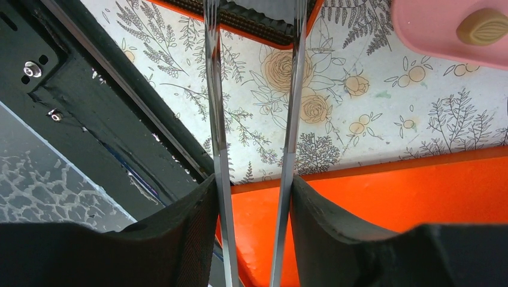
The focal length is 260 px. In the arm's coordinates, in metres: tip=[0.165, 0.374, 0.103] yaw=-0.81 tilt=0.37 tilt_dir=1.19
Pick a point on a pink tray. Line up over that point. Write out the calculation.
Pink tray: at (428, 19)
Where the gripper would land: (273, 111)
Error right in the picture ≈ 0.105 m
Error up in the picture ≈ 0.075 m
Picture right, in the arm's axes = (cos(yaw), sin(yaw)) = (cos(-0.81), sin(-0.81)) = (0.689, -0.724)
Picture up, in the arm's axes = (-sin(yaw), cos(yaw)) = (0.724, 0.689)
Move = error right · picture right + error up · picture up = 0.105 · (0.689, -0.724) + 0.075 · (0.724, 0.689) = (0.127, -0.024) m
Goal = tip + move = (0.165, 0.374) + (0.127, -0.024) = (0.292, 0.350) m
Distance to move = √(0.127² + (-0.024)²) = 0.129 m
Lined up before the move (within 0.02 m)? 0.129 ≥ 0.02, so no
